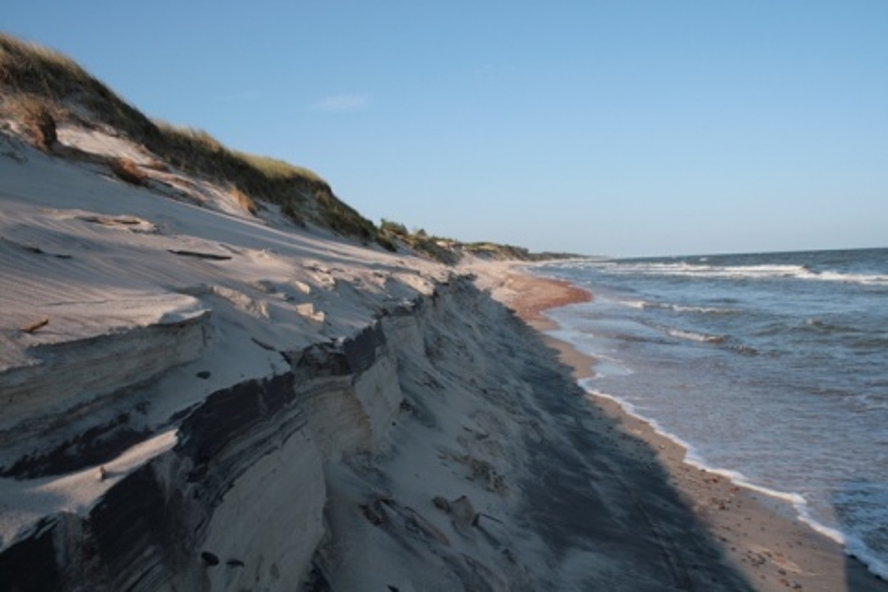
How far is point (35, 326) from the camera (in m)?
2.075
